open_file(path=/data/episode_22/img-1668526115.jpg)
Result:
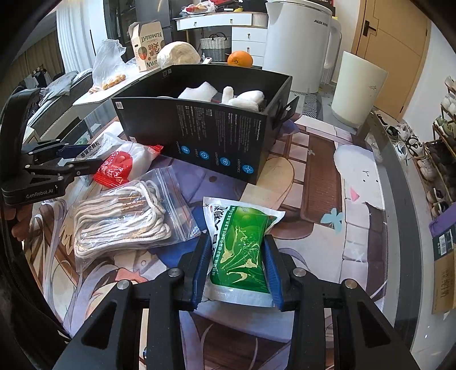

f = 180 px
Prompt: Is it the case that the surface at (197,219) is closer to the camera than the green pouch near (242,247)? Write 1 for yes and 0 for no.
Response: 0

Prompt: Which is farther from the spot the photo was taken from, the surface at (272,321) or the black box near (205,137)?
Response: black box near (205,137)

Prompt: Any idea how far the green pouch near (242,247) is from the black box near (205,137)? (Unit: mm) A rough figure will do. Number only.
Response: 93

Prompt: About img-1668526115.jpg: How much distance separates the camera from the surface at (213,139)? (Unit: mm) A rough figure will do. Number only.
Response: 137

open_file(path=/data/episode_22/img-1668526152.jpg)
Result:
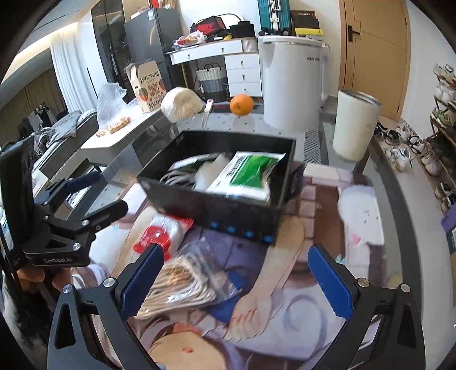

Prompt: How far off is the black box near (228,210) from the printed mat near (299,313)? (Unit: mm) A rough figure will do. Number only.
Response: 131

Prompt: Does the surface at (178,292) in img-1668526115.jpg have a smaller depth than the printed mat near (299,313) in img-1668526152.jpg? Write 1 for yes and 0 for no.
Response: 1

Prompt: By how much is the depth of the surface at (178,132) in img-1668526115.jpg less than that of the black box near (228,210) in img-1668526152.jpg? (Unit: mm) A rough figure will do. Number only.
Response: 24

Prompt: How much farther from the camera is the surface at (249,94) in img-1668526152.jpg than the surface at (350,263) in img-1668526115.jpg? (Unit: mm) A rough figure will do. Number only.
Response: 1467

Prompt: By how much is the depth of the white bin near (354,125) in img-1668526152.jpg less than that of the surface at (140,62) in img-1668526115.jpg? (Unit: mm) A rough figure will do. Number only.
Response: 463

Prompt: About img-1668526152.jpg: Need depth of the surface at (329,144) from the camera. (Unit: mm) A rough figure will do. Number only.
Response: 331

